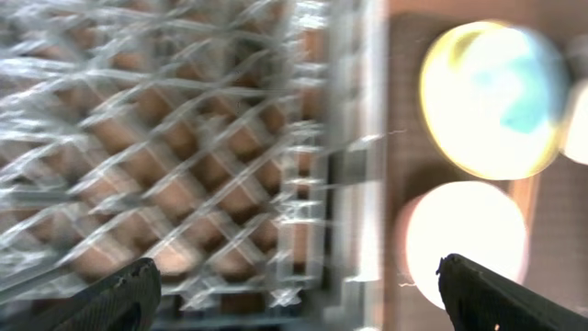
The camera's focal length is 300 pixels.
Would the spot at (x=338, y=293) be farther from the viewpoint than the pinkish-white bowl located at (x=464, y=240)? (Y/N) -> N
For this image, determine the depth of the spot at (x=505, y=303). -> About 64 mm.
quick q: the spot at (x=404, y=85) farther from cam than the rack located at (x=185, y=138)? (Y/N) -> Y
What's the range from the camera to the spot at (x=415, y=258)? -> About 264 mm from the camera.
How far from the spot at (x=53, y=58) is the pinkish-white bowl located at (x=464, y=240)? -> Straight line: 399 mm.
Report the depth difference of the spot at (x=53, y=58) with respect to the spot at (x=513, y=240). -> -58 mm.
